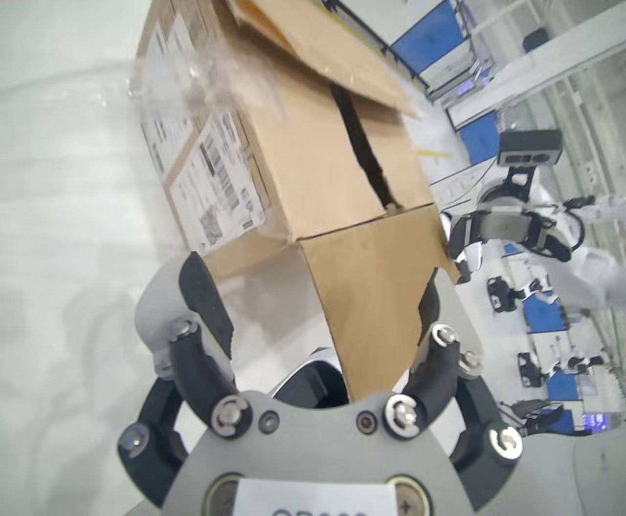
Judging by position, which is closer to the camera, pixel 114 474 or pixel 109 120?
pixel 114 474

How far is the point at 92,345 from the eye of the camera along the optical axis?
0.549 feet

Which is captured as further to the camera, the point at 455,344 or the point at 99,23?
the point at 99,23

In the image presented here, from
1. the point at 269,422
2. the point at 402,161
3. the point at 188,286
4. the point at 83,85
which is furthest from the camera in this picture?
the point at 402,161

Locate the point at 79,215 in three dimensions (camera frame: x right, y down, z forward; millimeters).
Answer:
(-197, -35, 181)

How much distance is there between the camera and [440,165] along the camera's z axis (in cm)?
356.7

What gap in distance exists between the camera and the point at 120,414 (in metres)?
0.167

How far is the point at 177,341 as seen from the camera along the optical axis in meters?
0.074

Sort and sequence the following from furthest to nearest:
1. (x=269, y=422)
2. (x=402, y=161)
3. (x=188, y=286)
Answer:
(x=402, y=161) > (x=188, y=286) > (x=269, y=422)

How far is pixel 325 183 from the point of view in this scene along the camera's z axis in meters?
0.167

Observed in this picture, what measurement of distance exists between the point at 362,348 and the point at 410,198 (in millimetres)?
215

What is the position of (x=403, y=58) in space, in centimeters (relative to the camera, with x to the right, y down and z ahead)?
(120.7, -285.9, 320.7)

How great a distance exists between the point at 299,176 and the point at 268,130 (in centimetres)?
3.2

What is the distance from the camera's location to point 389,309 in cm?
18.1

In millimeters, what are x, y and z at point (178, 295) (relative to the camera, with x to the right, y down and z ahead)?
(-51, 14, 84)

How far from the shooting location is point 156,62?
176 mm

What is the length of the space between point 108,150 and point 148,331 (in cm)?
22.4

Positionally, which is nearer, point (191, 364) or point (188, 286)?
point (191, 364)

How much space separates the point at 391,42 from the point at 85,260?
13.343 feet

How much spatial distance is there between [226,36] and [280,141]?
6.8cm

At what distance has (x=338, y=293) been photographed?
14.5cm

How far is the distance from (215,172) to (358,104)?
8.61 inches

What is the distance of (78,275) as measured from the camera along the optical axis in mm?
172
